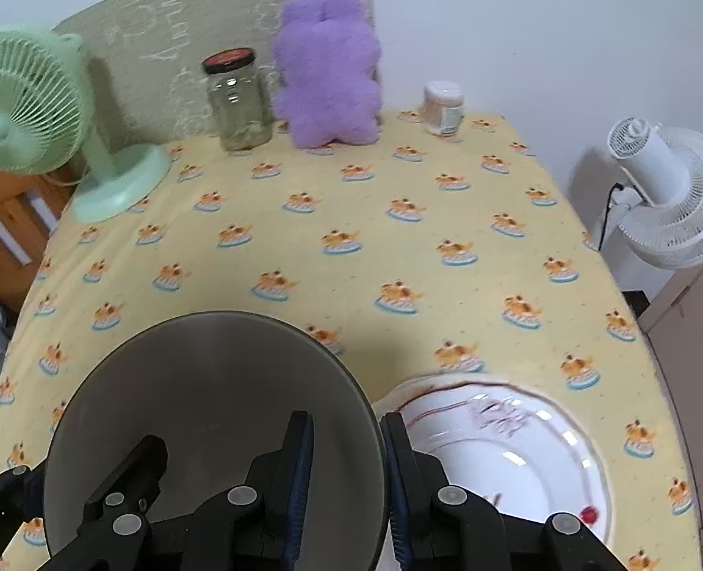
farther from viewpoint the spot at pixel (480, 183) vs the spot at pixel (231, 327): spot at pixel (480, 183)
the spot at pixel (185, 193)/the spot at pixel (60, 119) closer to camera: spot at pixel (60, 119)
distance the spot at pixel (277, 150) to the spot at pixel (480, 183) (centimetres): 26.9
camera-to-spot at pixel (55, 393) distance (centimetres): 27.7
